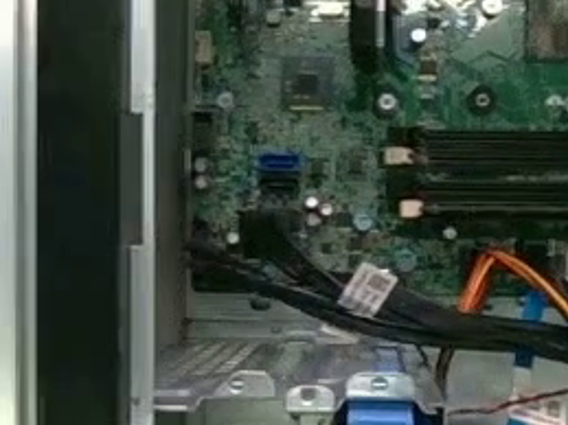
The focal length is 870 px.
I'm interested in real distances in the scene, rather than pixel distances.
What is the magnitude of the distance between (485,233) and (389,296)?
0.258ft

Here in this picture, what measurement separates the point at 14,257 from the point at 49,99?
19.9cm

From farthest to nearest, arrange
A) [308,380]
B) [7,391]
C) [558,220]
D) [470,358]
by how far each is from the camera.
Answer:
[7,391] → [558,220] → [470,358] → [308,380]

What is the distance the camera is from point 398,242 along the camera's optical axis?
0.355 m

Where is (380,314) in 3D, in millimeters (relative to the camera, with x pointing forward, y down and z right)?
(293, 35, 33)

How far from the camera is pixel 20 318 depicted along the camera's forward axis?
0.391 meters

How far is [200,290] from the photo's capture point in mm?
363

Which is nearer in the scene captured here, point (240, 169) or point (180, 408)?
point (180, 408)

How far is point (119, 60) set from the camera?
0.212m

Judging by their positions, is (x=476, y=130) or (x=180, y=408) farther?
(x=476, y=130)

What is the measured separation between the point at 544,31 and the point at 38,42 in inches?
8.66

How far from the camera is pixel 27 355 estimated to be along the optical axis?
390 mm

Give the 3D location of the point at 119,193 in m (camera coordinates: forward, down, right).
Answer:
(0.211, -0.004, -0.039)

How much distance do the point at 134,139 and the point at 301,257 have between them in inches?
3.99

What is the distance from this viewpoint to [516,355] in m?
0.309

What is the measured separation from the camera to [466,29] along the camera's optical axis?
1.173 feet

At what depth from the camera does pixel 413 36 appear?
352mm

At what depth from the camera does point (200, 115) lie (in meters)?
0.356

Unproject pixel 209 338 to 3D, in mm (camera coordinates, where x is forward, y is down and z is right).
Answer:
(370, 54, -31)

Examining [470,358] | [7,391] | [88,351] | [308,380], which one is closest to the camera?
[88,351]

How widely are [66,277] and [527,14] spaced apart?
0.755 feet

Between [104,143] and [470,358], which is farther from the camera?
[470,358]

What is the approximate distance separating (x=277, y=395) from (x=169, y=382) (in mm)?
43
